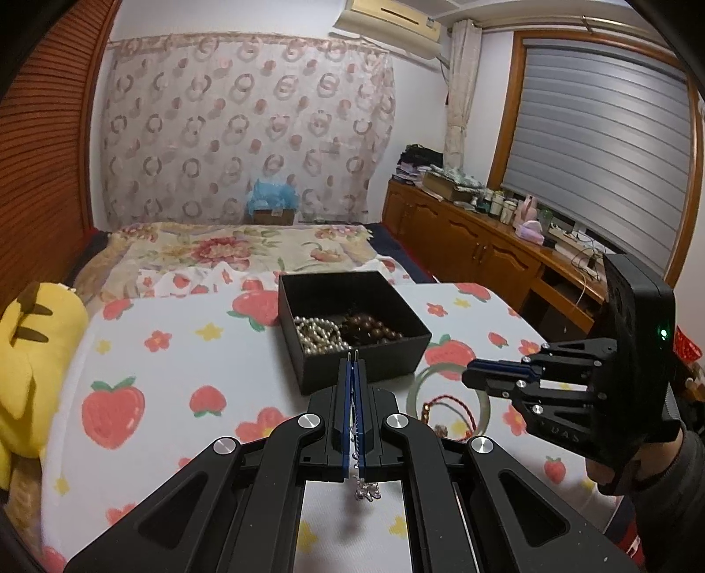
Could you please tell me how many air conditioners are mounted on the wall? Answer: Just one
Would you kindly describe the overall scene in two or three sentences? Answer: This is a bedroom with a table in front covered by a white cloth printed with strawberries, flowers and stars. An open black box of beads sits on the table near a green ring and a red beaded string, with black grippers in view and a yellow plush toy on the left. Behind it are a bed with floral bedding, a patterned curtain, a wooden cabinet and a window with a grey blind.
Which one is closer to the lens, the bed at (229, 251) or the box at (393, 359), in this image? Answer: The box.
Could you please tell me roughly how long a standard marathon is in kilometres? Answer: A standard marathon is about 42.2 kilometres long.
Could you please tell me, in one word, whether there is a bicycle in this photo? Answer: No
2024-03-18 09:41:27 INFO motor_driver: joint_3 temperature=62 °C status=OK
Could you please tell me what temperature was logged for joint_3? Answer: The logged temperature for joint_3 was 62 °C.
